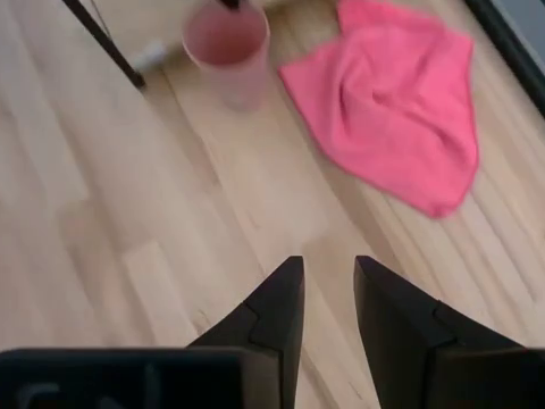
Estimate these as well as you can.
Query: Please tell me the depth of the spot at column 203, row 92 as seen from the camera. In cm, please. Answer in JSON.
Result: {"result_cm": 46}
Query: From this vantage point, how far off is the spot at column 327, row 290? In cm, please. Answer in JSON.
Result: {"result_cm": 40}
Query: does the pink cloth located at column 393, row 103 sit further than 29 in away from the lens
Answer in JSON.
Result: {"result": false}
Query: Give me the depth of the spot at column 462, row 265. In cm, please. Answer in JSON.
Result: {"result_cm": 40}
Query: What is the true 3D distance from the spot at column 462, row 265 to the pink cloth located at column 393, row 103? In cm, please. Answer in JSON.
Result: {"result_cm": 20}
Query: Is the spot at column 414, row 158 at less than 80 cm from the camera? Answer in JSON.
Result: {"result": true}
